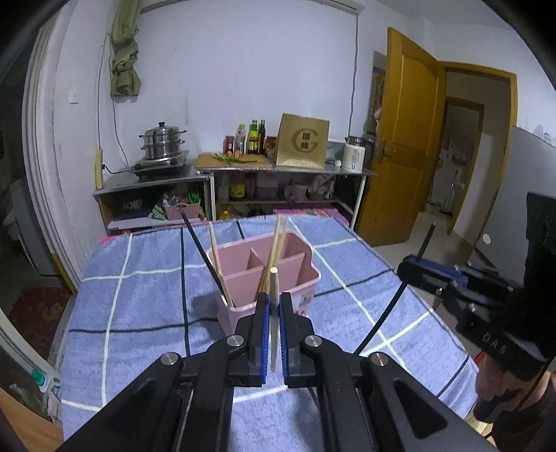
Can you see whether the yellow door at 406,146 or the spot at pixel 299,299 is farther from the camera? The yellow door at 406,146.
Give the depth of the pale wooden chopstick at 273,313 relative to the camera. 11.5 centimeters.
Estimate the camera's range to the blue checked tablecloth at 146,306. 34.4 centimeters.
What distance is the steamer pot at 161,141 from the camera at? 101.6 centimeters.
